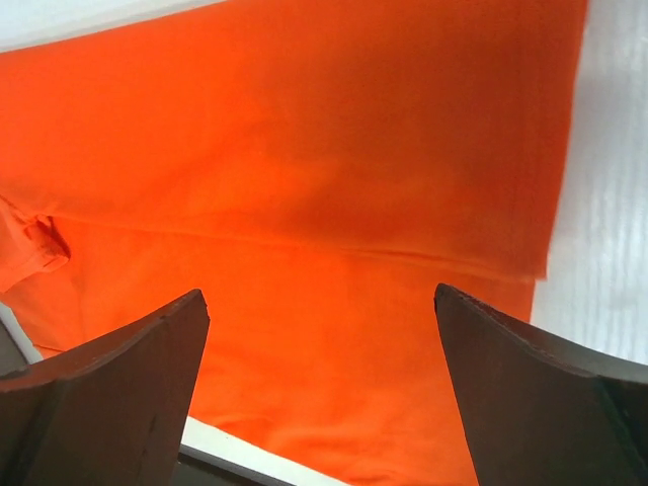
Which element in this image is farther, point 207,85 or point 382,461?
point 382,461

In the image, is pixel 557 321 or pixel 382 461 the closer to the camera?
pixel 557 321

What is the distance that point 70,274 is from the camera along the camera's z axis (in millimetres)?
355

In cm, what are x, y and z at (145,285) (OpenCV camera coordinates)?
(-14.1, 2.9, 30.9)

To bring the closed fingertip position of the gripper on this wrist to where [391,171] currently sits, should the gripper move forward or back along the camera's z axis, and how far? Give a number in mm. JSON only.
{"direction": "forward", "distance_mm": 31}

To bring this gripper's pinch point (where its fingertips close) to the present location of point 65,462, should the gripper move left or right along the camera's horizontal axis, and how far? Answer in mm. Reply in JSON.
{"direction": "left", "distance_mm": 44}

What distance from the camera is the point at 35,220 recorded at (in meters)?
0.32

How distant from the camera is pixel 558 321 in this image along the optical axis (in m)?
0.18

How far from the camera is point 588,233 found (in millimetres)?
154

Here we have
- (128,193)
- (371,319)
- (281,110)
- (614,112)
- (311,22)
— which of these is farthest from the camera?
(128,193)

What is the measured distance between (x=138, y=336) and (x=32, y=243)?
29.7 cm

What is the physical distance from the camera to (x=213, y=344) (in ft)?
1.02

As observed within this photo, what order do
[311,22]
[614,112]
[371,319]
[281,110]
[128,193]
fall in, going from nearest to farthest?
[614,112]
[311,22]
[281,110]
[371,319]
[128,193]

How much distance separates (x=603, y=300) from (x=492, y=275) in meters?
0.04

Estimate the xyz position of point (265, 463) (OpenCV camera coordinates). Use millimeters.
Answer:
(-57, 206, 376)

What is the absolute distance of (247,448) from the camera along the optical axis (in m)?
0.38

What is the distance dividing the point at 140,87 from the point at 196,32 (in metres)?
0.06

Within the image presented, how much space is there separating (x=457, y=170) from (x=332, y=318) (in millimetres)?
119

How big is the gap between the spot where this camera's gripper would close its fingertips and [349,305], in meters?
0.09

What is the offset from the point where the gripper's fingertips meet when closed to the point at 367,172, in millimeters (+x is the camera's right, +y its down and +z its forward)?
(21, -53, 37)

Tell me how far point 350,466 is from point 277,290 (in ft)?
0.52

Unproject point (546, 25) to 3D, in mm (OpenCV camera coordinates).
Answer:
(72, -73, 128)

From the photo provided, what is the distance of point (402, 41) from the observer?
151mm

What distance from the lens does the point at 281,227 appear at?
0.745 ft

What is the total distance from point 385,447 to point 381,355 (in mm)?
85

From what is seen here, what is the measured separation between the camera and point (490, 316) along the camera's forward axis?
0.355 ft

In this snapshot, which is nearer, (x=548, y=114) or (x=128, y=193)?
(x=548, y=114)
